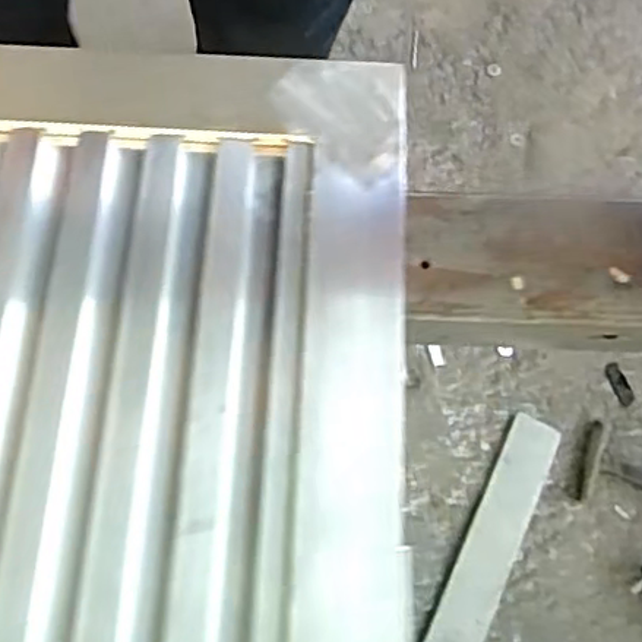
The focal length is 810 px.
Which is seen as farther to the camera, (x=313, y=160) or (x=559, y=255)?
(x=559, y=255)

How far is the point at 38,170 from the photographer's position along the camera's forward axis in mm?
446

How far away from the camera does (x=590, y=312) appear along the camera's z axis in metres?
0.487

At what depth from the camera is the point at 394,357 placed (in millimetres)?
426

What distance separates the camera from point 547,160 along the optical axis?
1029mm

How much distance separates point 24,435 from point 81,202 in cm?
12.4

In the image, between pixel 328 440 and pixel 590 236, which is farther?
pixel 590 236

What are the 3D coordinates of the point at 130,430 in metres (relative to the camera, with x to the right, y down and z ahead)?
(-0.095, 0.052, 0.421)

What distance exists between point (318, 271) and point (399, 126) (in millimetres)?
97

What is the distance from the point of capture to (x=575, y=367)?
94.2 cm

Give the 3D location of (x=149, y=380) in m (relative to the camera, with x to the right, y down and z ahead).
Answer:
(-0.088, 0.029, 0.427)

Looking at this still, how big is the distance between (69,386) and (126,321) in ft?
0.140

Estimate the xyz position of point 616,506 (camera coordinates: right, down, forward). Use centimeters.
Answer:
(30.6, 18.5, 91.9)

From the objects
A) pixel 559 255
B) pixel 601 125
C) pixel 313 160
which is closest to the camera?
pixel 313 160

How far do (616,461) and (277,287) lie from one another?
59.8cm

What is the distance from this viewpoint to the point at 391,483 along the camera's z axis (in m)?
0.412

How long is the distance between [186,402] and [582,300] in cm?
23.6

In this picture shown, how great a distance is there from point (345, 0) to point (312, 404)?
44.4 cm

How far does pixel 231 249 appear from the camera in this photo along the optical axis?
1.453 ft

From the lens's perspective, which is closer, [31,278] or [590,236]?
[31,278]

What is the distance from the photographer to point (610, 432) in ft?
3.030

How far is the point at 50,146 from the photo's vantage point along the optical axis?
1.471 ft

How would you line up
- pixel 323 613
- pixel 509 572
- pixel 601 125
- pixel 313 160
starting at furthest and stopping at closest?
1. pixel 601 125
2. pixel 509 572
3. pixel 313 160
4. pixel 323 613
